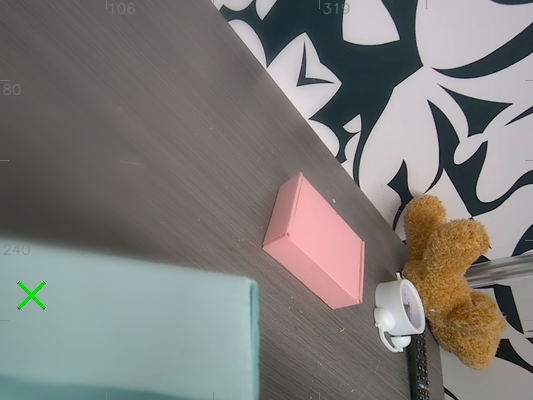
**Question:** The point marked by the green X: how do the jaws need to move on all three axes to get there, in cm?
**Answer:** left 4.7 cm, up 5.0 cm, back 1.4 cm

